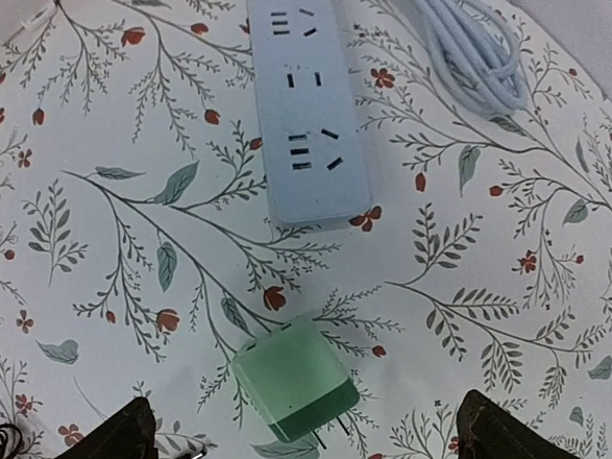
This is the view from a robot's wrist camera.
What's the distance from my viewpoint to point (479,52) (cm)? 19.0 cm
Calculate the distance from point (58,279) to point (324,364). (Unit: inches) 5.5 in
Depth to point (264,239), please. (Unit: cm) 16.9 cm
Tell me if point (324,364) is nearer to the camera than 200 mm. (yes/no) yes
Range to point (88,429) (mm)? 145 mm
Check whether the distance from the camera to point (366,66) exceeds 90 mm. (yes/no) yes
